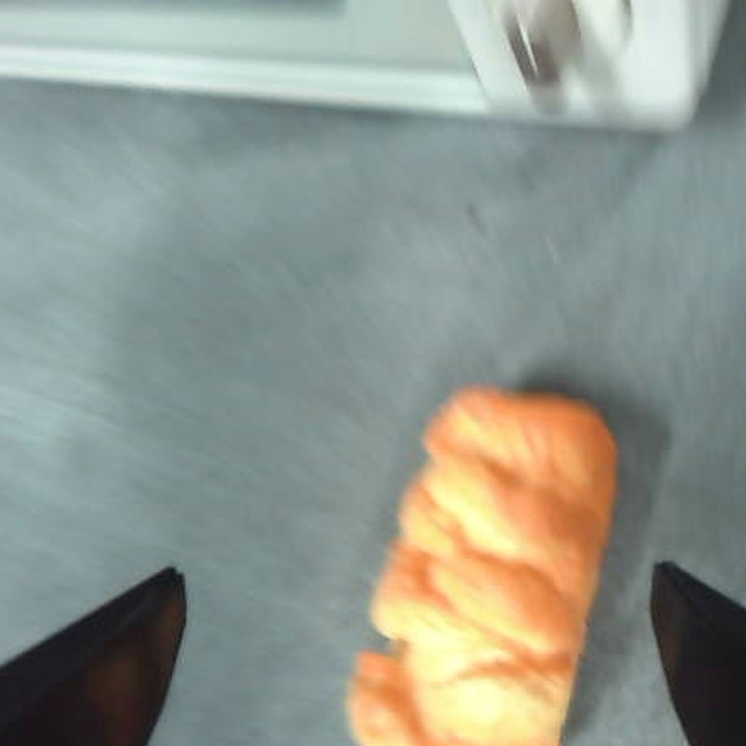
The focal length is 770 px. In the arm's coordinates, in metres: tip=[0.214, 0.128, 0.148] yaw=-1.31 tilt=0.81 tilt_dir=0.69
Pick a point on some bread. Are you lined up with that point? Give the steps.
Bread: pixel (494, 588)
Going straight down, the gripper lands at: (545, 625)
Offset right in the image ≈ -0.012 m
Offset up in the image ≈ 0.009 m
Image right, in the arm's axes = (cos(yaw), sin(yaw)) = (cos(-1.31), sin(-1.31)) = (0.258, -0.966)
Image up, in the arm's axes = (-sin(yaw), cos(yaw)) = (0.966, 0.258)
Move = offset right * image right + offset up * image up = -0.012 * (0.258, -0.966) + 0.009 * (0.966, 0.258) = (0.006, 0.014) m
Target = tip + move = (0.214, 0.128) + (0.006, 0.014) = (0.220, 0.142) m
Distance to move = sqrt(0.006^2 + 0.014^2) = 0.015 m
Lined up (within 0.02 m)? 0.015 < 0.02, so yes
